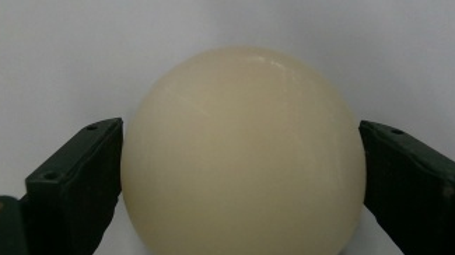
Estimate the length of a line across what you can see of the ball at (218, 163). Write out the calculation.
Real span: about 6.1 cm
Endpoints: (122, 163), (364, 163)
Apparent span = 364 - 122 = 242 px
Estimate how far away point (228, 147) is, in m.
0.070
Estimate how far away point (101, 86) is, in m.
0.112
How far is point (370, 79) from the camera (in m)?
0.110
